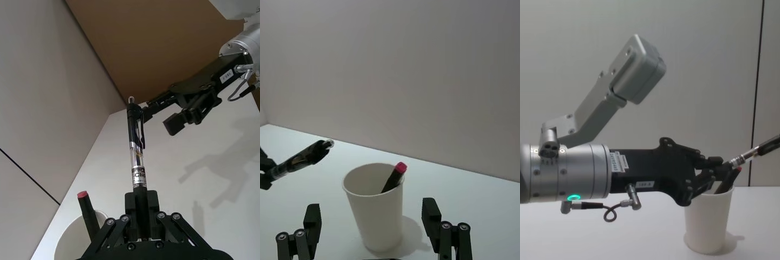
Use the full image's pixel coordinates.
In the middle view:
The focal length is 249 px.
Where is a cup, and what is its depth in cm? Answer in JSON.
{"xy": [374, 211], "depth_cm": 32.2}
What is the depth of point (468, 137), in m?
0.49
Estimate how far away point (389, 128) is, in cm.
61.9
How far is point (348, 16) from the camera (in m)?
0.57
